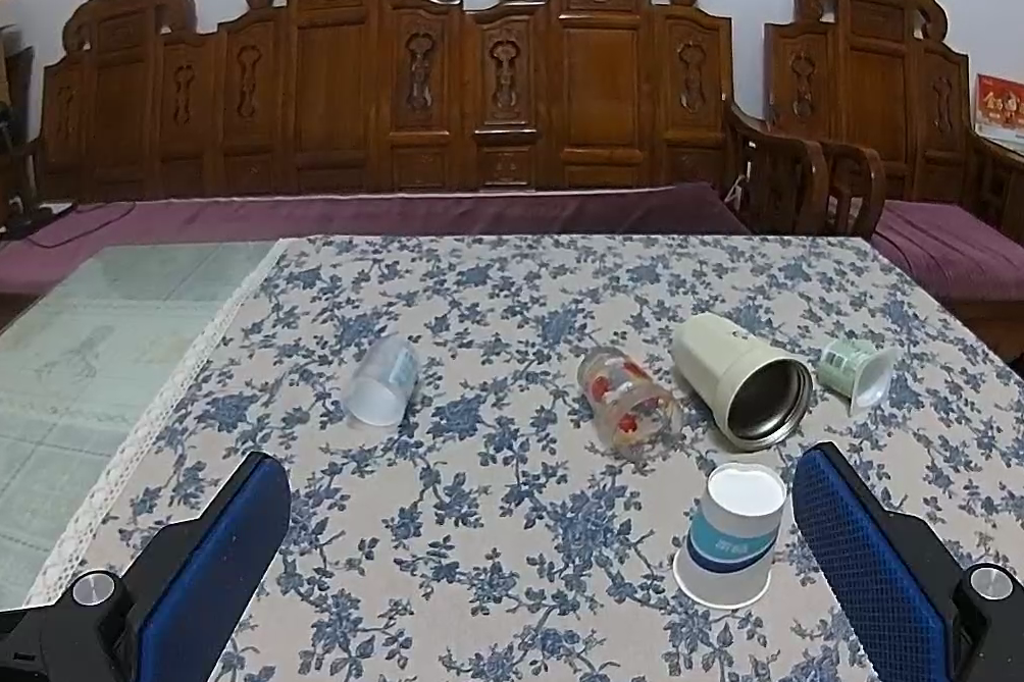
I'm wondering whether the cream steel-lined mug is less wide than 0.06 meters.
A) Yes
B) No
B
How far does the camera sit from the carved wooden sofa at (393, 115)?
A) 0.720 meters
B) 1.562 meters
B
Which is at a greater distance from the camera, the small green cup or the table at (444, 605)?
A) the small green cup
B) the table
A
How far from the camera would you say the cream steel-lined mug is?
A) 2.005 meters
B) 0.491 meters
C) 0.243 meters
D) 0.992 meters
B
